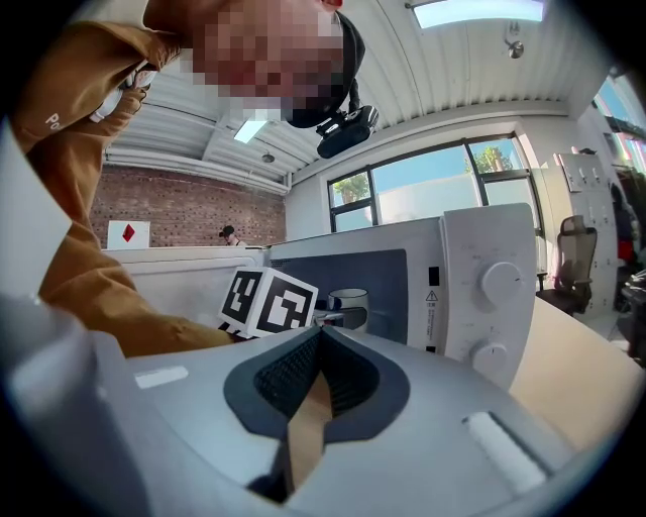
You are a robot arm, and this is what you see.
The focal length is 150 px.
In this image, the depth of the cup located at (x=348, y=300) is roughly 0.8 feet.
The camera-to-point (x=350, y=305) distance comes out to 0.8 feet.
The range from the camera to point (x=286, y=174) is 10.7 feet.
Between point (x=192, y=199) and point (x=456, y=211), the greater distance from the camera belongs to point (x=192, y=199).
